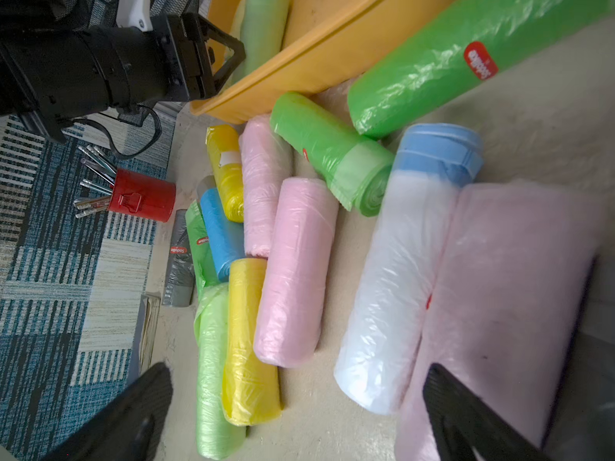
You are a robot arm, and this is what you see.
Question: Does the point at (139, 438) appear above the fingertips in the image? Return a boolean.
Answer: False.

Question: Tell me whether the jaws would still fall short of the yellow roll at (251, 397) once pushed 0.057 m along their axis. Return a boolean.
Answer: true

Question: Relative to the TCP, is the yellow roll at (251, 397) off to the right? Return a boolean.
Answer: false

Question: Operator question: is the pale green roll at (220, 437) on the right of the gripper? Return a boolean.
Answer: false

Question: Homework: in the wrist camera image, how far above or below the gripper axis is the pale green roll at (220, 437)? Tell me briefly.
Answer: 0.181 m down relative to the gripper axis.

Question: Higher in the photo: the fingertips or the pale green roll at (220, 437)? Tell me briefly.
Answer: In the photo, the fingertips appear higher than the pale green roll at (220, 437).

